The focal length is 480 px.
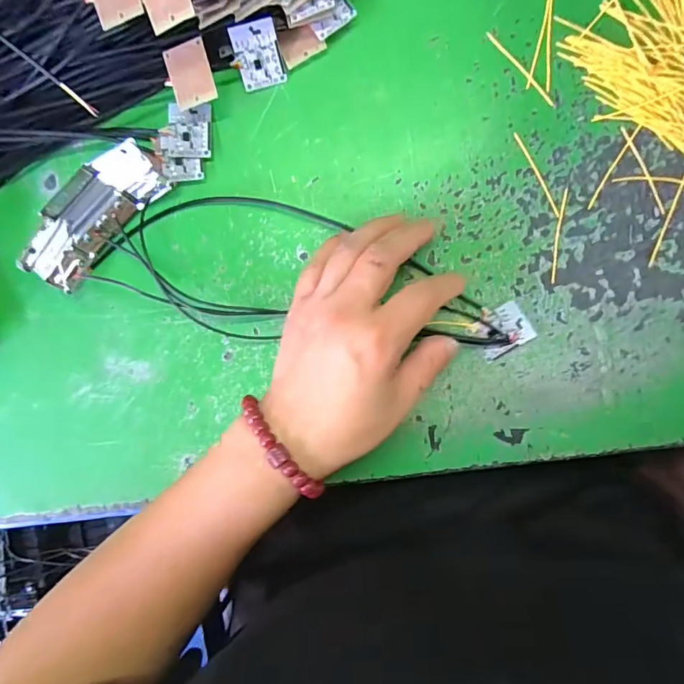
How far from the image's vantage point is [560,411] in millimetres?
282

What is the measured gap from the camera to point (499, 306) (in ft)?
0.916

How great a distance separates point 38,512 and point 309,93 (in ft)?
1.041

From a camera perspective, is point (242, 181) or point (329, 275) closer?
point (329, 275)

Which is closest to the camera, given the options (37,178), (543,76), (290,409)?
(290,409)

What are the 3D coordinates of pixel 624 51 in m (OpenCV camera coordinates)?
(0.153, -0.158, 0.262)

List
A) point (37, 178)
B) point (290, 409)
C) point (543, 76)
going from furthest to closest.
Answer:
point (37, 178), point (543, 76), point (290, 409)

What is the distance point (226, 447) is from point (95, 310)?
0.132 m

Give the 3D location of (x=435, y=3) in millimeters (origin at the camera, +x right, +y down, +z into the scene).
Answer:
(52, -189, 269)

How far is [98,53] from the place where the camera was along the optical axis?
27.4 centimetres

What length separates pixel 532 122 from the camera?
0.271m

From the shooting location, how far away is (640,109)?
0.264 m

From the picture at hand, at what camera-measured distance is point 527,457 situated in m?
0.287

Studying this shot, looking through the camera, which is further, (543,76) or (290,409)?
(543,76)

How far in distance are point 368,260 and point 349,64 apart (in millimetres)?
125

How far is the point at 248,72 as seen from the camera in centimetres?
27.9

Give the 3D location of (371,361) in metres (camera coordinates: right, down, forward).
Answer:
(0.014, 0.009, 0.230)

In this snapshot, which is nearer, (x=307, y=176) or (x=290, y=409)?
(x=290, y=409)

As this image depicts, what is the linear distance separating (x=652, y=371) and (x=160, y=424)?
296 mm

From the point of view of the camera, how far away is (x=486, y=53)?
27.1 centimetres

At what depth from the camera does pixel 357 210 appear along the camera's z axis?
283 mm

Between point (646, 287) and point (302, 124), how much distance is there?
0.219 metres

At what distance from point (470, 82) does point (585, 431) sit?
0.211m
